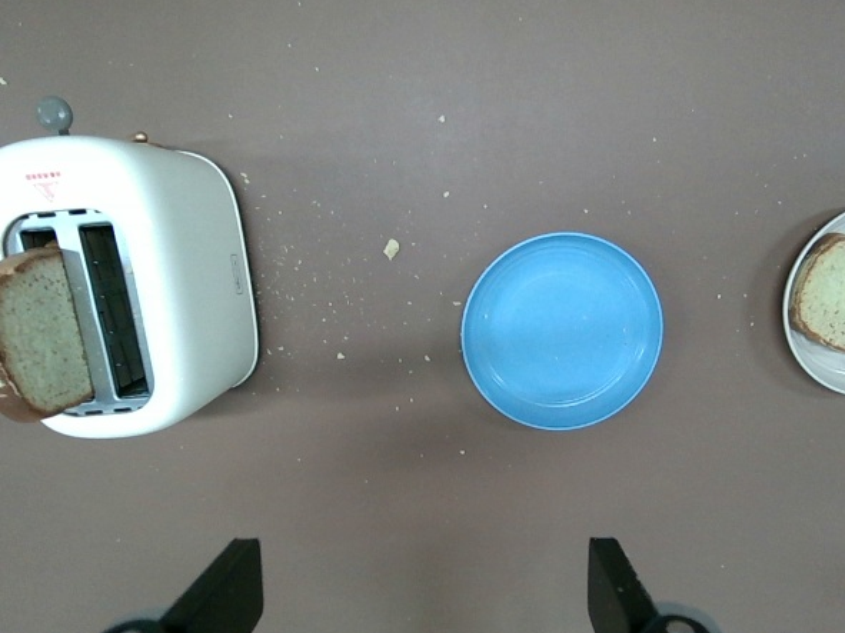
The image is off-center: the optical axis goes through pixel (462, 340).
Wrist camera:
Prompt: To reach the white toaster, what x, y, z offset in mm should be added to the fingertip position? Axes are the camera's: x right, y down, z forward.
Response: [-216, -150, 223]

